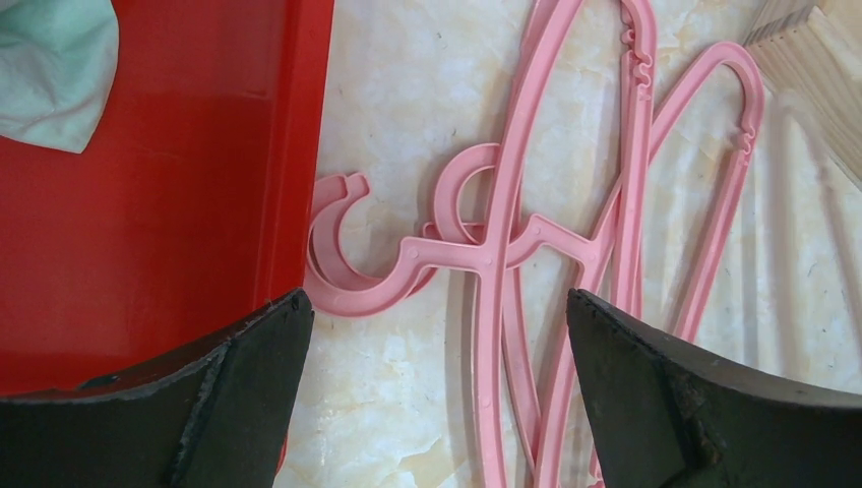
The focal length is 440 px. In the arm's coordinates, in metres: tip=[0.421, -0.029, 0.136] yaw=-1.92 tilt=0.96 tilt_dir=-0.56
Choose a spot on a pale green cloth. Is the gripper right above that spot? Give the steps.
Pale green cloth: pixel (58, 33)
Going straight down, the gripper lands at: (387, 288)
Offset right in the picture ≈ -0.156 m
Offset up in the picture ≈ 0.121 m
Picture right, in the arm's axes = (cos(yaw), sin(yaw)) = (cos(-1.92), sin(-1.92)) = (-0.342, -0.940)
Picture up, in the arm's axes = (-sin(yaw), cos(yaw)) = (0.940, -0.342)
Move = offset right · picture right + offset up · picture up = -0.156 · (-0.342, -0.940) + 0.121 · (0.940, -0.342) = (0.167, 0.105) m
Target = tip + move = (0.421, -0.029) + (0.167, 0.105) = (0.588, 0.076) m
Distance to move = √(0.167² + 0.105²) = 0.197 m
Lined up (within 0.02 m)? 0.197 ≥ 0.02, so no
